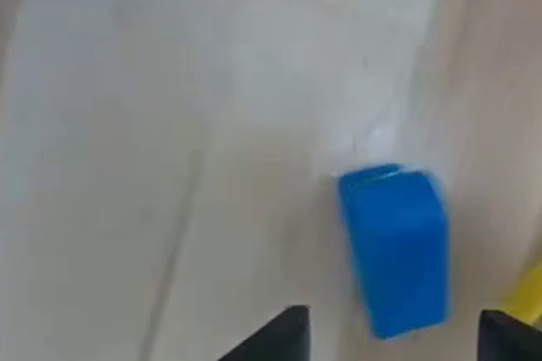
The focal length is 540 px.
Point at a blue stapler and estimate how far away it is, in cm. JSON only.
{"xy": [396, 249], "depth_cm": 11.7}
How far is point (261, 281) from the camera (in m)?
0.134
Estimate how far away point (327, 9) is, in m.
0.128
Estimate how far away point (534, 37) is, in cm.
13.8
